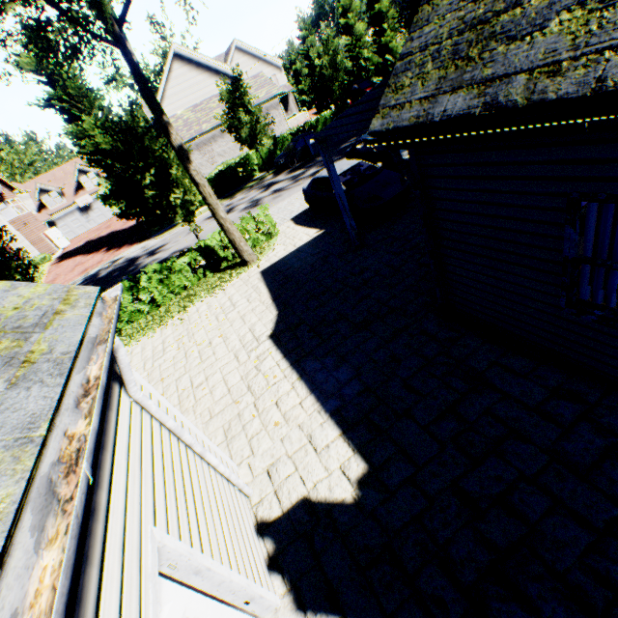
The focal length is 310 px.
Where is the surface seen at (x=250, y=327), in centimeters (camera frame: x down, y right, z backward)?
(52, -161, -852)

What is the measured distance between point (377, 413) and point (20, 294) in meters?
4.83

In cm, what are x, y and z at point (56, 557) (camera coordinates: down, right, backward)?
(106, -108, -132)

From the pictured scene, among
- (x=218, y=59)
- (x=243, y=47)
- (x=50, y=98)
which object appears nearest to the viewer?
(x=50, y=98)

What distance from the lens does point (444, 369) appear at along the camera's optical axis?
16.6ft

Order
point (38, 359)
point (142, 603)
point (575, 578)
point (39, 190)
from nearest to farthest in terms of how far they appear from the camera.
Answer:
point (142, 603) < point (38, 359) < point (575, 578) < point (39, 190)

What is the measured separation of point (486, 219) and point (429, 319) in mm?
2440

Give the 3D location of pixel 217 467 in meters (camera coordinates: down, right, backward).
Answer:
(2.17, -1.25, -4.23)

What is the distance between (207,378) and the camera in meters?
7.53

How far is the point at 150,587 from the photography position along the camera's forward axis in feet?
6.72

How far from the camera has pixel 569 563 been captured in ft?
9.61

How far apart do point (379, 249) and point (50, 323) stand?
7.81 meters

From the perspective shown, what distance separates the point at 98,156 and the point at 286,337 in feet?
81.3

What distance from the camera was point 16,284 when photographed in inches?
137

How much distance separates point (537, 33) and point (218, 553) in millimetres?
5744

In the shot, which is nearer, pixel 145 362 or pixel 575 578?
pixel 575 578

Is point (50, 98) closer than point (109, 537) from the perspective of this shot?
No

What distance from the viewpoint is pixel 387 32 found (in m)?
34.1

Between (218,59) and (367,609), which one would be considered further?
(218,59)

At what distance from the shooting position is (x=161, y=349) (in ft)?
31.7

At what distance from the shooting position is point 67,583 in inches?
44.8

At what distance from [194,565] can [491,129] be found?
497cm

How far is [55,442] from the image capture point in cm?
184
